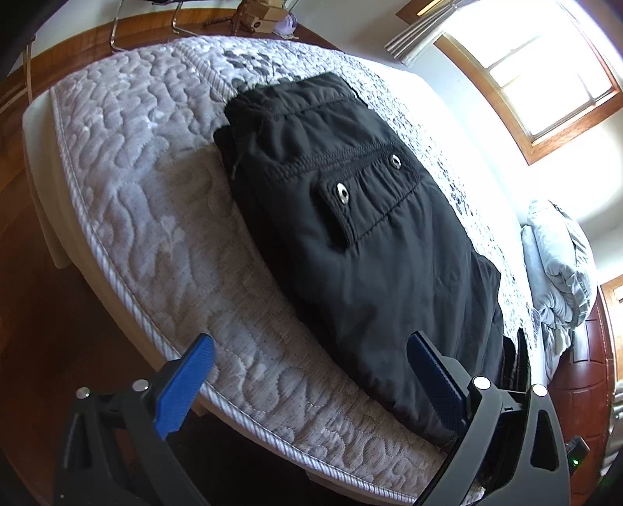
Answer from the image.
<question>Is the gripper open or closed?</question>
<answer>It is open.</answer>
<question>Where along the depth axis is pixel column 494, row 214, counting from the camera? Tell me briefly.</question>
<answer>Looks like 0.759m.</answer>
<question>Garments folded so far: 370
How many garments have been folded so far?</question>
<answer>So far, 370 garments have been folded.</answer>
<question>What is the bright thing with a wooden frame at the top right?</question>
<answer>It is a window.</answer>
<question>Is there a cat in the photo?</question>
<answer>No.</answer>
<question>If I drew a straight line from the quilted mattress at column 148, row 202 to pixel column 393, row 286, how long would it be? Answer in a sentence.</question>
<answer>It comes to 0.161m.</answer>
